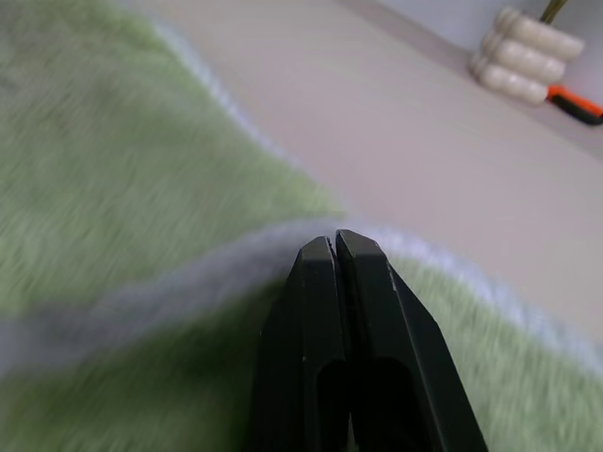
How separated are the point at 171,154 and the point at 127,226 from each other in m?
0.03

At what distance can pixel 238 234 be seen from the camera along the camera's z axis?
10.1 centimetres

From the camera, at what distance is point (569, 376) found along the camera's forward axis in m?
0.09

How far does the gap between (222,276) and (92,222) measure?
38 mm

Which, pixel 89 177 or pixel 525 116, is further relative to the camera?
pixel 525 116

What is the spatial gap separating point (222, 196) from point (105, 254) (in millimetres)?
36

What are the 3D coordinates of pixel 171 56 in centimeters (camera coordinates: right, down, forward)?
(-6.2, -8.0, 17.9)

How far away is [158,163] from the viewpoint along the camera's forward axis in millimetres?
116

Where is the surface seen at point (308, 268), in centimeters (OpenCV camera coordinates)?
(0.2, 0.9, 7.6)

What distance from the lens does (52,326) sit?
7.7 cm

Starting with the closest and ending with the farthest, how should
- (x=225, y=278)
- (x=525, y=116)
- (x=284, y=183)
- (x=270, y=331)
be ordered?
(x=270, y=331), (x=225, y=278), (x=284, y=183), (x=525, y=116)

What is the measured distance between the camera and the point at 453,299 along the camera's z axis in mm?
102

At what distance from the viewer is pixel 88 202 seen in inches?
4.00

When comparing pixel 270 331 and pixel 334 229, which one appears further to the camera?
pixel 334 229

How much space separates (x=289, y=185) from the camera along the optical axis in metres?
0.13

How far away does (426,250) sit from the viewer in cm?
11.6

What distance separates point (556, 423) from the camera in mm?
82

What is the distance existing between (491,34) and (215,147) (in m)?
0.48

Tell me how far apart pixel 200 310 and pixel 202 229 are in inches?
0.96

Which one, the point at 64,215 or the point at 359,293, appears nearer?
the point at 359,293

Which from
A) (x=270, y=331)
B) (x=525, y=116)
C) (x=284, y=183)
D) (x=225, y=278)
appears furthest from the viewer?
(x=525, y=116)

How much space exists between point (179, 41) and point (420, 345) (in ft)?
0.61

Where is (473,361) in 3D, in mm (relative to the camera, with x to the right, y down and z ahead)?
(42, 33, 90)
